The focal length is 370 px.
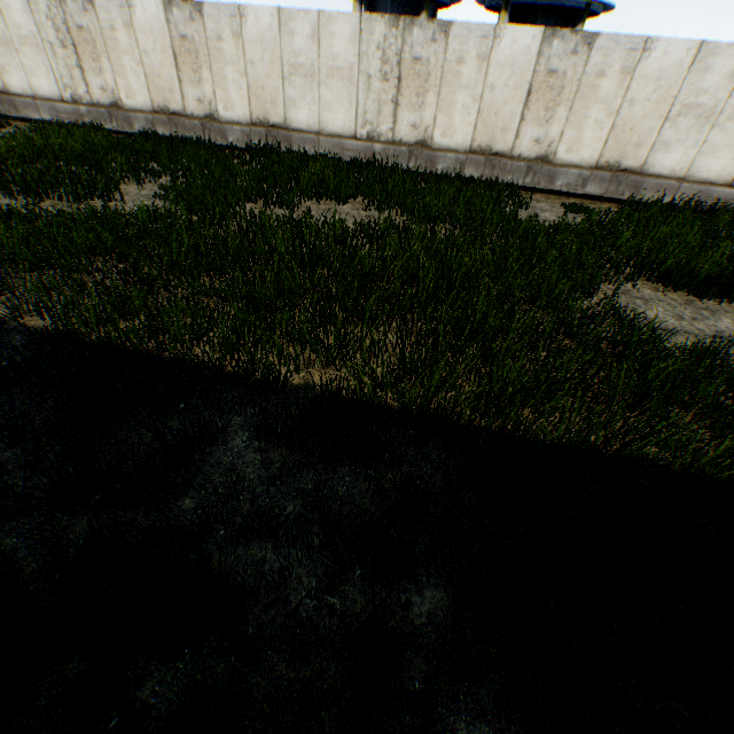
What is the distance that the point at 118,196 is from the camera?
26.9 ft

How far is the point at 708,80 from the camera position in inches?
366

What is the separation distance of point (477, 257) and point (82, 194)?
805 centimetres

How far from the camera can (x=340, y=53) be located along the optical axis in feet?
35.1

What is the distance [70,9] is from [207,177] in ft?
28.6

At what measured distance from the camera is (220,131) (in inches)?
501

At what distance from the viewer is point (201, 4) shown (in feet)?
35.3

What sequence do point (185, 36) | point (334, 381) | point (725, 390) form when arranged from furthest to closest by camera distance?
point (185, 36), point (725, 390), point (334, 381)

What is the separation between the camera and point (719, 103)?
9500 mm

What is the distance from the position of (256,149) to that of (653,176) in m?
12.2

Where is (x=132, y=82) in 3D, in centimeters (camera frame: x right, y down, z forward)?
(-797, -969, 1248)

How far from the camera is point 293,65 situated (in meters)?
11.1

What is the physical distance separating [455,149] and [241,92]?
718cm

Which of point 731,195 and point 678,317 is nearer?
point 678,317

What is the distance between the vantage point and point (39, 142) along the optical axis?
10016 millimetres

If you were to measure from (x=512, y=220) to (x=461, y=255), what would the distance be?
9.96ft

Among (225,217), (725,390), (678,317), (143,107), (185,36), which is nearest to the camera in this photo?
(725,390)

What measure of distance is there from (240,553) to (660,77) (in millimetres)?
13997

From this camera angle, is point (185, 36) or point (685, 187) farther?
point (185, 36)

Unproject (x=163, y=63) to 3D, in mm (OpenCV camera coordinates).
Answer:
(-6617, -9861, 11930)

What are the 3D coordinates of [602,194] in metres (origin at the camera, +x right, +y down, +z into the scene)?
(7.21, -5.28, 11.23)

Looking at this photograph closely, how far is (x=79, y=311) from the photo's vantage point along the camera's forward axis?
4203 millimetres

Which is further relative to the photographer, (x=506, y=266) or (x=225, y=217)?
(x=225, y=217)
